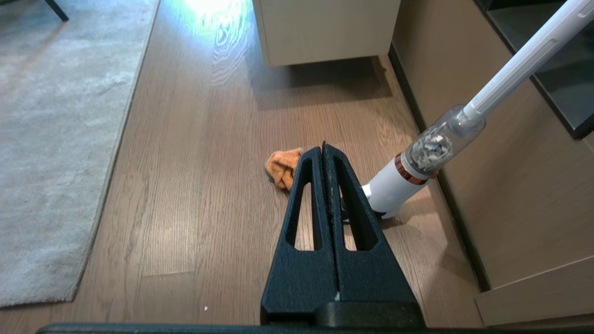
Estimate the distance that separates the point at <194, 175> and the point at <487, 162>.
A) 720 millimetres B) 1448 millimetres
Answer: A
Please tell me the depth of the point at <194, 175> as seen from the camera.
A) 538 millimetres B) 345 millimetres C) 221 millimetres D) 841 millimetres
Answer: D
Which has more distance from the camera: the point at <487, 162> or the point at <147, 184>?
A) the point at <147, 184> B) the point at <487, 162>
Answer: A
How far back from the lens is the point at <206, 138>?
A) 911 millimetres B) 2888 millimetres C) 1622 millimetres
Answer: A
